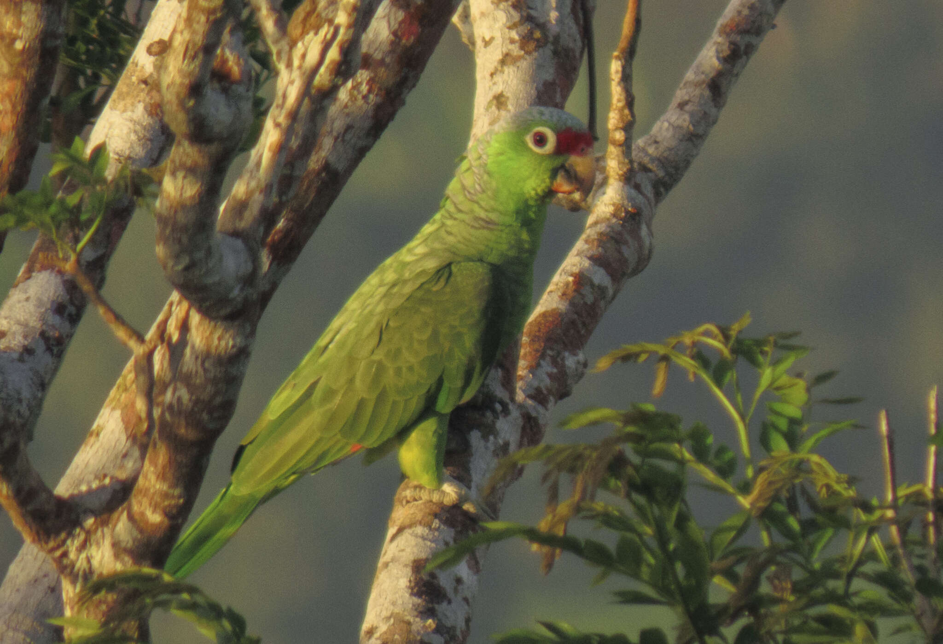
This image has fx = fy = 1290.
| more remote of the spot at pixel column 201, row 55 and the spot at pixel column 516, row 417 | spot at pixel column 516, row 417 |
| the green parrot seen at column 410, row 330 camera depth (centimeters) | 68.6 |
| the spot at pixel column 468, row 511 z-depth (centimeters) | 63.2 |
